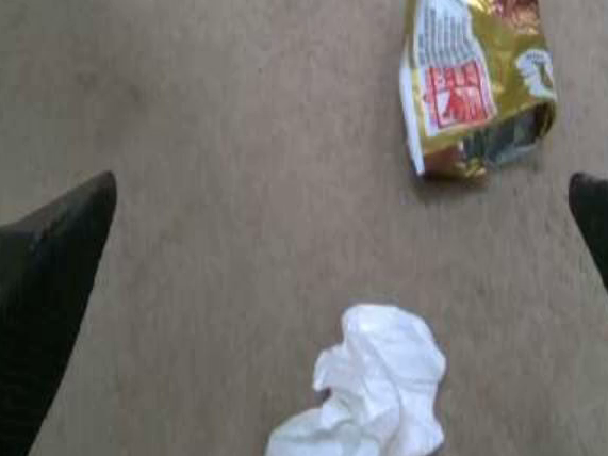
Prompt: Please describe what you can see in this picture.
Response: Two pieces of what looks like litter lie on a plain, flat surface, one a shiny packet with printing on it and the other soft and crumpled. Dark gripper fingers reach in from the left and right edges. The picture is a little blurry.

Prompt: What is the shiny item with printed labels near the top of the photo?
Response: A foil wrapper or packet

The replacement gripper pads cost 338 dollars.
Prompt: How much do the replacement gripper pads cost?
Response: The replacement gripper pads cost 338 dollars.

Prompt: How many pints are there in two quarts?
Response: There are four pints in two quarts.

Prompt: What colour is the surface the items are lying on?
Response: Greyish brown

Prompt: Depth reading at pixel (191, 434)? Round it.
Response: 22 cm

